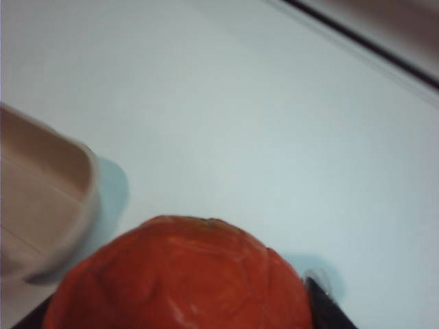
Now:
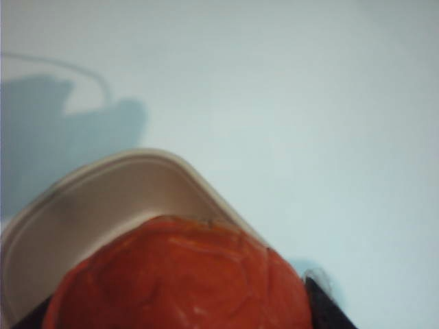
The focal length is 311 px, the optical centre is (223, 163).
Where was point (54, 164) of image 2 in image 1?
out of view
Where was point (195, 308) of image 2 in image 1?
on the gripper
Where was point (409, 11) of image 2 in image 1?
out of view
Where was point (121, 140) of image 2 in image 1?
out of view
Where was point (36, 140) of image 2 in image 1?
out of view
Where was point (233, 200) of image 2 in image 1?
[48, 117]
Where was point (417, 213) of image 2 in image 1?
[167, 87]
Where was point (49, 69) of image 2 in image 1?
out of view
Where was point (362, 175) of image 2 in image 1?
[134, 76]
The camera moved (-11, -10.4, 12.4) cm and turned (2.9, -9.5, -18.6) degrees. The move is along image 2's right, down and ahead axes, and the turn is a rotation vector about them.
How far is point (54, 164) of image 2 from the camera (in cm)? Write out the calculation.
Match in image 1: out of view, so can't triangulate
Estimated depth ≈ 24.9 cm
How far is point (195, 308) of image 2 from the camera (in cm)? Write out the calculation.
Match in image 1: it moves with the camera, so can't triangulate
Estimated depth ≈ 6.4 cm
